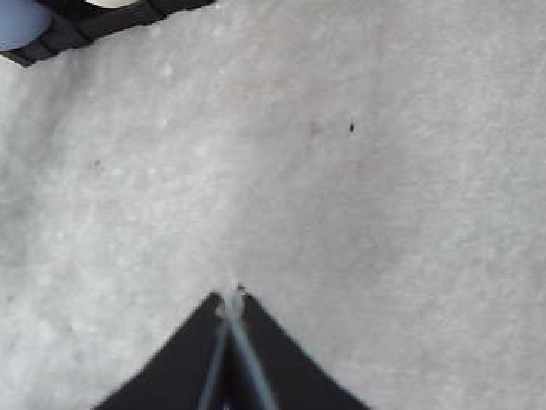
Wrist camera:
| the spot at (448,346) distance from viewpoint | 302 millimeters. |
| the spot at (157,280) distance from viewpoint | 425 millimeters. |
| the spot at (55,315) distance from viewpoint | 476 millimeters. |
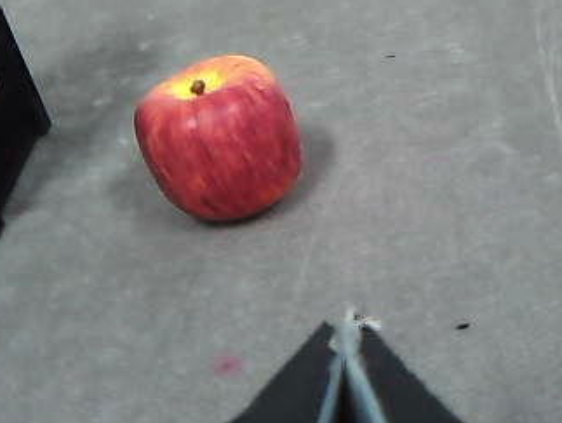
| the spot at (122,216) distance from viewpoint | 402 millimeters. |
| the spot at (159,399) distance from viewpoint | 295 millimeters. |
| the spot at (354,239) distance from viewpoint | 347 millimeters. |
